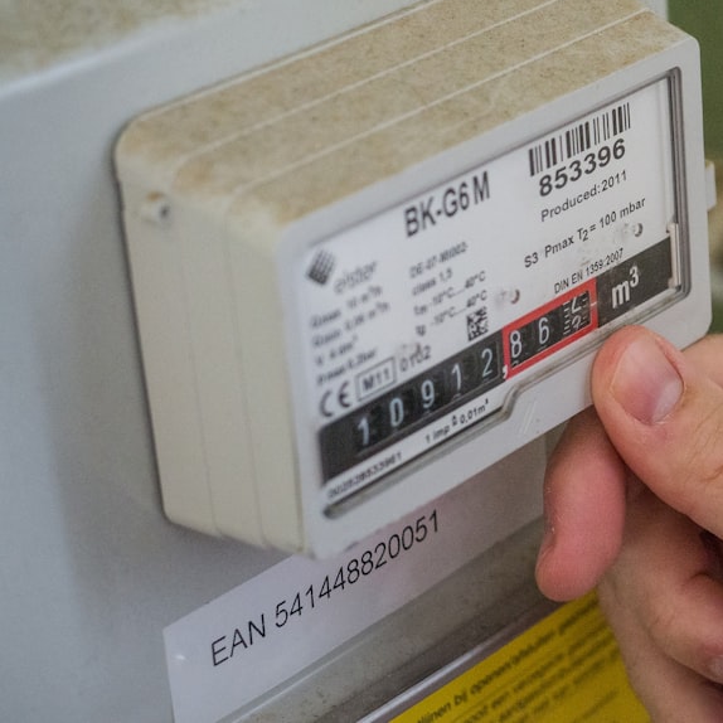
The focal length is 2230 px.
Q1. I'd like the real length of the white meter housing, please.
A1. approx. 0.130 metres

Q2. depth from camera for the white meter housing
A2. approx. 0.421 metres

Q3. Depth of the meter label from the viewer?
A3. approx. 0.440 metres

